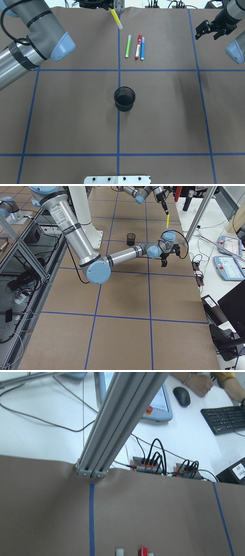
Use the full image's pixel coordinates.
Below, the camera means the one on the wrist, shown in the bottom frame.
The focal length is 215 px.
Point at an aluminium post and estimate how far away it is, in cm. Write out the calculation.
Position in the image: (120, 423)
Endpoints: (100, 408), (133, 429)
Size in pixels = sqrt((133 - 100)^2 + (429 - 408)^2) = 39 px
Actual size ≈ 6.6 cm
Distance from the camera = focal length * actual size / size in pixels = 215 * 6.6 / 39 = 36.4 cm
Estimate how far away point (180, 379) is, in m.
1.090
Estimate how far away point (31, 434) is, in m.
0.602
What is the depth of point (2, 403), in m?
0.600
